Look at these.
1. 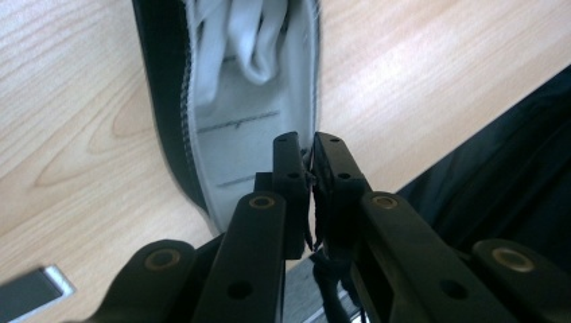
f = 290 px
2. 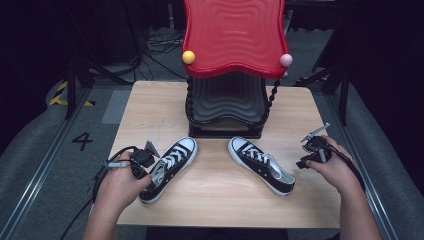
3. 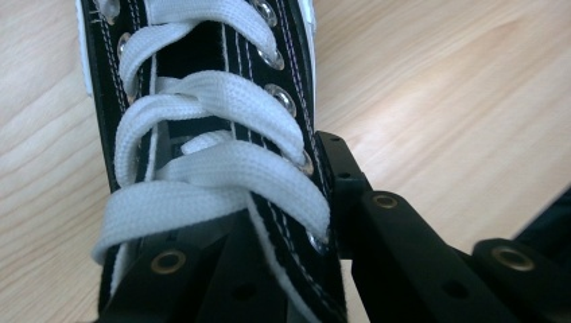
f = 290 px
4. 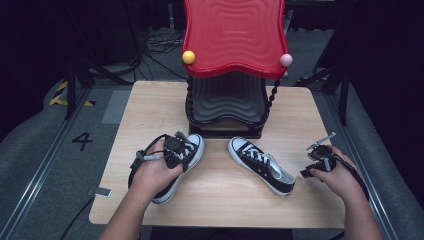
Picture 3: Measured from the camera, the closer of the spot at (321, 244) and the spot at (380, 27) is the spot at (321, 244).
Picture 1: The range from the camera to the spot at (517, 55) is 19.0 cm.
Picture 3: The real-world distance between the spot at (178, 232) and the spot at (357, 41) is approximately 15.9 cm.
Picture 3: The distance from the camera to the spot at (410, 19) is 18.7 cm.
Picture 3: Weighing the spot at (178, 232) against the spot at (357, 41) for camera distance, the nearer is the spot at (178, 232).
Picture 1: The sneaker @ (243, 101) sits 15.3 cm from the camera.
